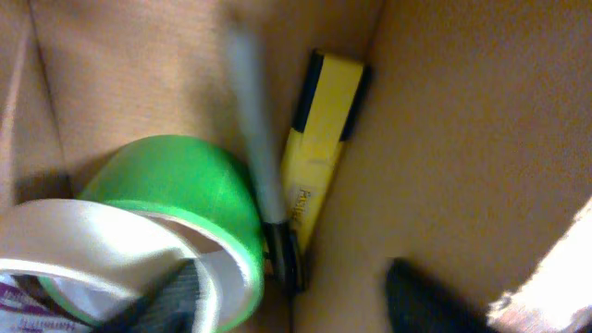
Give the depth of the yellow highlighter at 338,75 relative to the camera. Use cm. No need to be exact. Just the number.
11

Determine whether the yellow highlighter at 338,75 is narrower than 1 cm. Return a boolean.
False

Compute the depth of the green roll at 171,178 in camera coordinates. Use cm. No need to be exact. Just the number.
11

